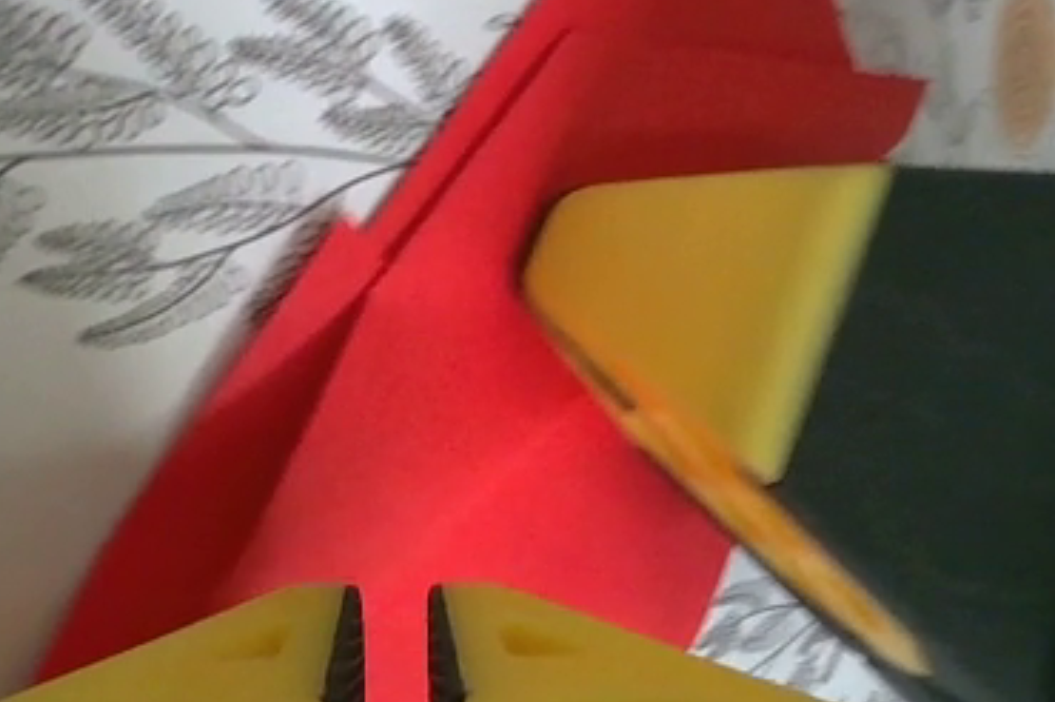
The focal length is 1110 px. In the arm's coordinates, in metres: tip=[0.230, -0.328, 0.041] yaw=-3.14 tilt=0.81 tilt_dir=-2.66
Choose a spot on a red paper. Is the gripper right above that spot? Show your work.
Red paper: pixel (400, 438)
Where the gripper would land: (219, 544)
Offset right in the picture ≈ 0.024 m
Offset up in the picture ≈ 0.006 m
Picture right, in the arm's axes = (cos(yaw), sin(yaw)) = (cos(-3.14), sin(-3.14)) = (-1.000, -0.002)
Picture up, in the arm's axes = (-sin(yaw), cos(yaw)) = (0.002, -1.000)
Move = offset right · picture right + offset up · picture up = 0.024 · (-1.000, -0.002) + 0.006 · (0.002, -1.000) = (-0.024, -0.006) m
Goal = tip + move = (0.230, -0.328) + (-0.024, -0.006) = (0.206, -0.334) m
Length of the move = √((-0.024)² + (-0.006)²) = 0.025 m
Lined up (within 0.02 m)? 0.025 ≥ 0.02, so no
